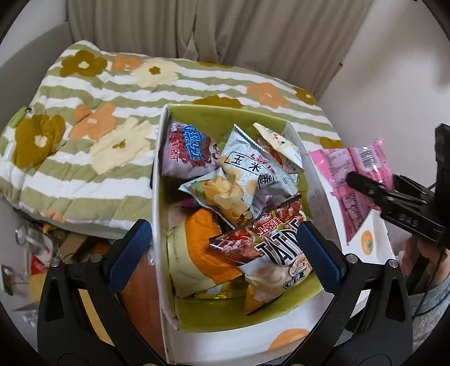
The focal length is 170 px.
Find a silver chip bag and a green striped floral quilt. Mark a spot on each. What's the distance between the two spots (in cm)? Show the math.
Silver chip bag: at (247, 171), depth ≈ 18.0 cm
Green striped floral quilt: at (78, 154), depth ≈ 44.4 cm
Offset in the image plane ≈ 53.4 cm
Depth offset = 44.4 - 18.0 = 26.4 cm
Straight-line distance = √(offset in the image plane² + depth offset²) = √(53.4² + 26.4²) = 59.6 cm
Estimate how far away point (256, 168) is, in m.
0.182
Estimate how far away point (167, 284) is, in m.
0.140
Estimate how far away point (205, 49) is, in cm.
94.0
